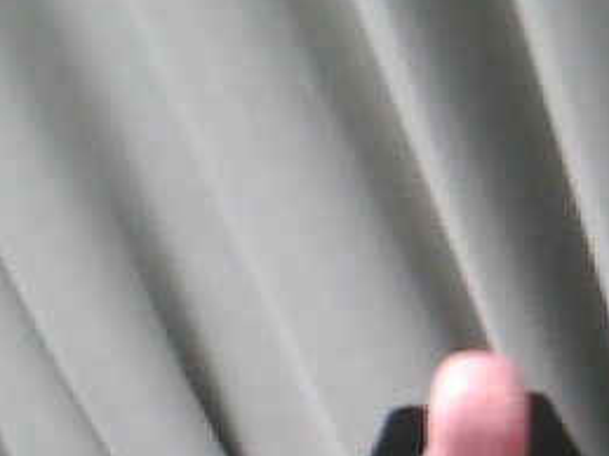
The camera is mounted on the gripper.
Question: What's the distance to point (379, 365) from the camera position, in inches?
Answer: 24.6 in

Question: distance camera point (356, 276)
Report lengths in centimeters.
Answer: 60.6 cm

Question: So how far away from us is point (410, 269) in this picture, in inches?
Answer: 23.9 in

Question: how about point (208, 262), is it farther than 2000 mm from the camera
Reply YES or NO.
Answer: NO

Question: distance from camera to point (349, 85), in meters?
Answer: 0.585 m

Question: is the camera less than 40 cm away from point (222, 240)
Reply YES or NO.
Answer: NO

